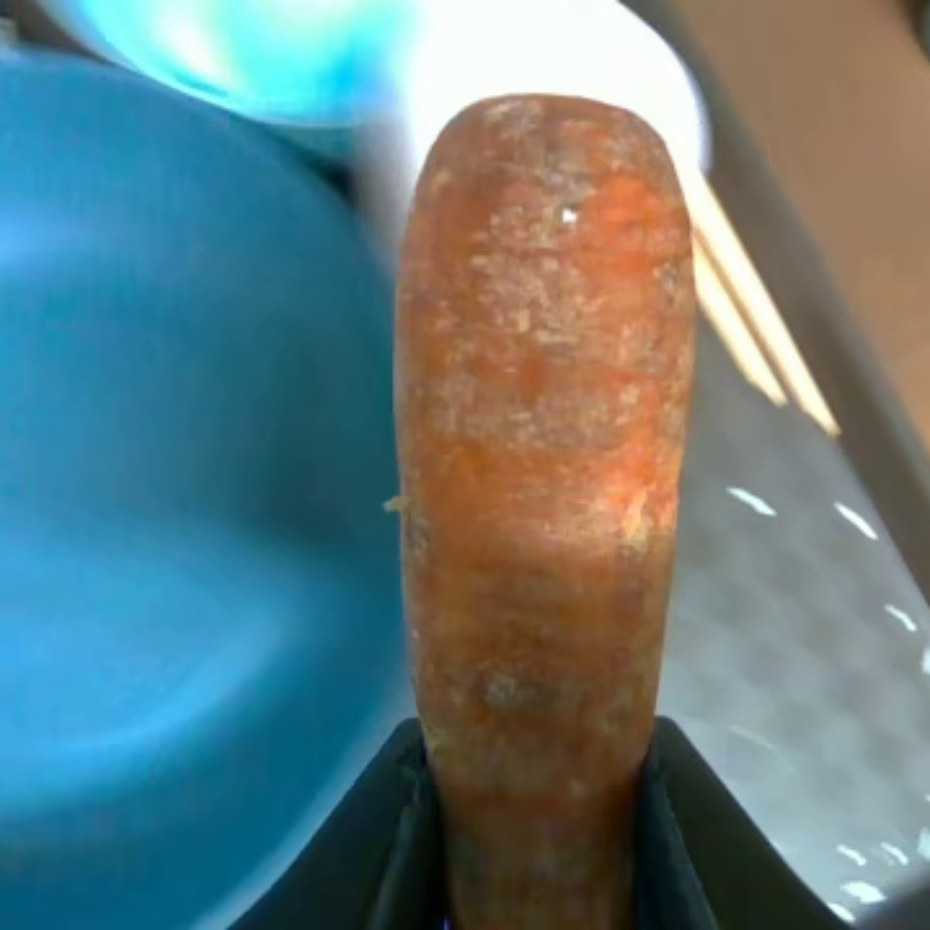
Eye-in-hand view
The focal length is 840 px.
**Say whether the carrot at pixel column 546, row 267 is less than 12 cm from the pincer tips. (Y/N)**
Y

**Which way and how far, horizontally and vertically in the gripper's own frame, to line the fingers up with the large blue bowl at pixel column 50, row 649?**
Shift 122 mm left and 64 mm down.

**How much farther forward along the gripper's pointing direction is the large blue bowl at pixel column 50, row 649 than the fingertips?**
Around 101 mm to go.

